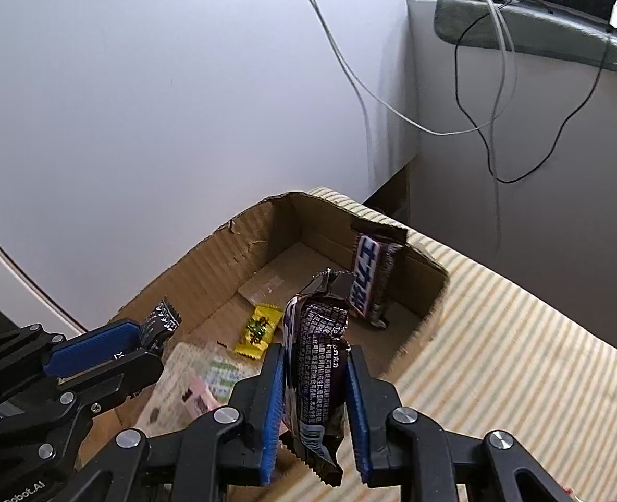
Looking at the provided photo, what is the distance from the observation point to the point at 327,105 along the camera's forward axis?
1.268 ft

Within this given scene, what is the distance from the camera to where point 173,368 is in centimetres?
20.2

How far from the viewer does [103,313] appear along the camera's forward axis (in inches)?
10.88

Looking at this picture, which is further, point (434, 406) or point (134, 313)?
point (134, 313)

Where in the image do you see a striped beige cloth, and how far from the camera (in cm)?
(543,361), 17.9 cm

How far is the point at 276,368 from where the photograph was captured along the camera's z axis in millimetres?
99

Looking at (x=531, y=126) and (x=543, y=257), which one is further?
(x=543, y=257)

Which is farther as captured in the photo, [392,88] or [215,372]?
[392,88]

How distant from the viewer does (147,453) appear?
0.060 m

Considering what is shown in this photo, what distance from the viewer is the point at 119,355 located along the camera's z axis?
0.464 feet

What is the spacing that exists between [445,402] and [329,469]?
0.122 meters

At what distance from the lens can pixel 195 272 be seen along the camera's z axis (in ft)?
0.822

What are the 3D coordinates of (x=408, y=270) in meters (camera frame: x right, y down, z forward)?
(0.068, 0.013, 0.209)

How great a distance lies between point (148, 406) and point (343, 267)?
192 mm

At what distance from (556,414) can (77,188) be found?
40.7cm

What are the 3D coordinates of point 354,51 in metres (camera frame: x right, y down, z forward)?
(0.061, -0.272, 0.373)

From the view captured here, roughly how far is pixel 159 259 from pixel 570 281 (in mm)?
681

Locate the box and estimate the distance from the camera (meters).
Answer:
[215,246], 0.256 meters

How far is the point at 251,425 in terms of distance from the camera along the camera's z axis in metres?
0.072
